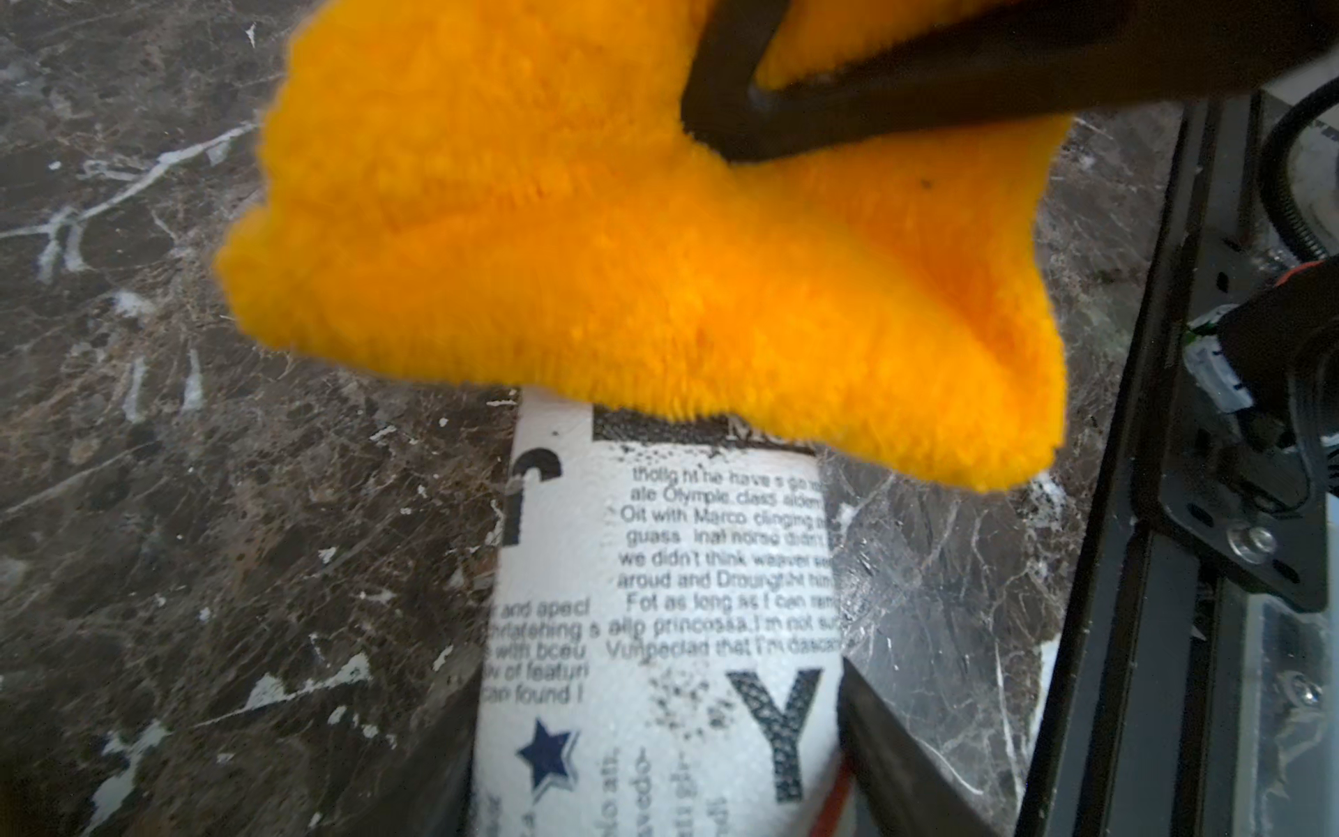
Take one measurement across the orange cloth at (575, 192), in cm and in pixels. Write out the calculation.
True span ≈ 10.5 cm
Opposite edges: (262, 132), (1040, 282)
Apparent span = √((1040 - 262)² + (282 - 132)²) = 792 px
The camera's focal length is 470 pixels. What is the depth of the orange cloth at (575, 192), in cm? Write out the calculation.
Distance = focal length × true span / apparent span = 470 × 10.5 / 792 = 6.2 cm
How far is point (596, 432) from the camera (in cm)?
8.3
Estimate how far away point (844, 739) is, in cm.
6.8
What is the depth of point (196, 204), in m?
0.19
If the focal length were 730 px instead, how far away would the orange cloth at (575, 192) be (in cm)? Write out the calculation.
Distance = focal length × true span / apparent span = 730 × 10.5 / 792 = 9.7 cm
